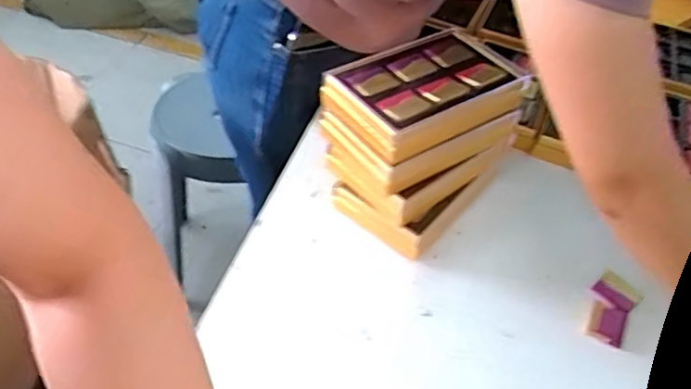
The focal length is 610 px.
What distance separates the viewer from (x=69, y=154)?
274 mm

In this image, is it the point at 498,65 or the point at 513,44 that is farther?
the point at 513,44

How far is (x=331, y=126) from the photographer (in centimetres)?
58.7

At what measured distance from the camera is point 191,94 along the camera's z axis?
131.9 centimetres

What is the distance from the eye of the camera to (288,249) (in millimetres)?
593

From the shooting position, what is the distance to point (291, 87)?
715 mm

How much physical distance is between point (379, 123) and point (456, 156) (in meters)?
0.101

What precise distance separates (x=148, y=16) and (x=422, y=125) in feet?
6.246

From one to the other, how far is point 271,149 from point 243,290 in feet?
0.825

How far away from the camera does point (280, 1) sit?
2.222 feet

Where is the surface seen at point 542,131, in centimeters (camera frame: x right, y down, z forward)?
(23.4, -7.6, 71.7)

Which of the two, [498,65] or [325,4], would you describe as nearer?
[498,65]

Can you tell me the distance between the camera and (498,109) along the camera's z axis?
586 millimetres

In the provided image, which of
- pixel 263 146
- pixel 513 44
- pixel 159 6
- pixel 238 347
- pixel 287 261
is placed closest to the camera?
pixel 238 347

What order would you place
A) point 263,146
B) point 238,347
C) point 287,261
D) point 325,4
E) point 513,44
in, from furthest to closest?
point 513,44
point 263,146
point 325,4
point 287,261
point 238,347

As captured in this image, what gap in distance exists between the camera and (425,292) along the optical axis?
0.565 meters

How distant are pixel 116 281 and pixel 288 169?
1.328 ft

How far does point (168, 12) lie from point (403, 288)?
186.6 centimetres

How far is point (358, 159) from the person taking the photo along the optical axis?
0.576 m

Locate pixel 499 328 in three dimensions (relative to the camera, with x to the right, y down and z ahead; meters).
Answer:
(0.140, 0.121, 0.548)

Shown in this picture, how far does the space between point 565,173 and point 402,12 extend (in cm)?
26.9

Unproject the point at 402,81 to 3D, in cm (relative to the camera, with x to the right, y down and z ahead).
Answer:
(5.3, -10.7, 56.9)

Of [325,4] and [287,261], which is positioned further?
[325,4]
